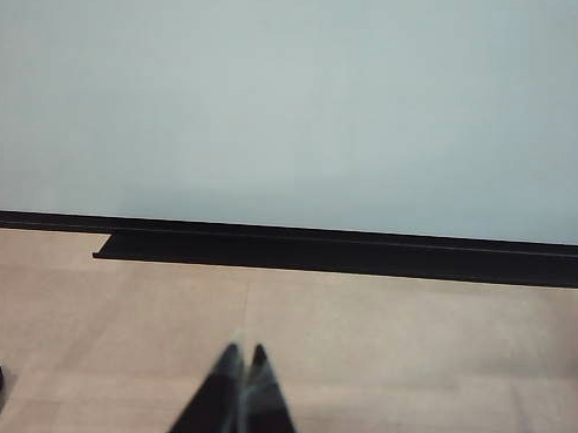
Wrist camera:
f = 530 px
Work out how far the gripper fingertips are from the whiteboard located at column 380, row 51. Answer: 27.4 centimeters
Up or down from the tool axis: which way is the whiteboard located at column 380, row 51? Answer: down
